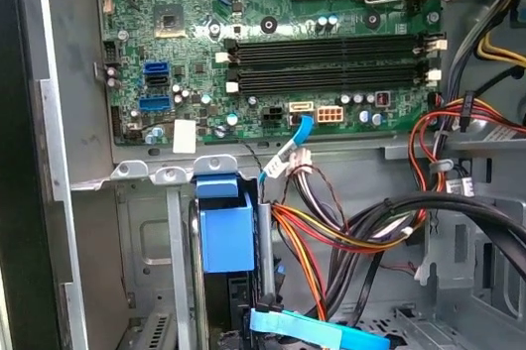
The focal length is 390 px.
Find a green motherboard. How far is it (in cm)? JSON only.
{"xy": [236, 51], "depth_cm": 27.8}
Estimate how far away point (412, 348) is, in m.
0.275
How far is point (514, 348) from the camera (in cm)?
23.4
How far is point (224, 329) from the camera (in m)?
0.172
